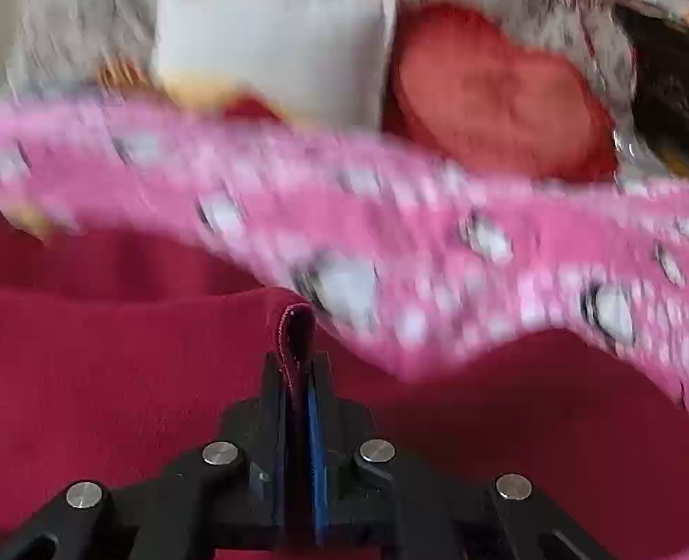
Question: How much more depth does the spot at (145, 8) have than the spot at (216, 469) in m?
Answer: 0.564 meters

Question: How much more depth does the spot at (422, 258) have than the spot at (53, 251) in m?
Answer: 0.069 meters

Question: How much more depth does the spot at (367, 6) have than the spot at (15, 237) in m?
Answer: 0.394 meters

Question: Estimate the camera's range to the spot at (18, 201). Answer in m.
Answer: 0.257 meters

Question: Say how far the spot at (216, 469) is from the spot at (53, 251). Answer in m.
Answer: 0.209 meters

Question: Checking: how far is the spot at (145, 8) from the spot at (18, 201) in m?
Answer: 0.599 meters

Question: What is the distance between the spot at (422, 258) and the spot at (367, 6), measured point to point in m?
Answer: 0.534 meters

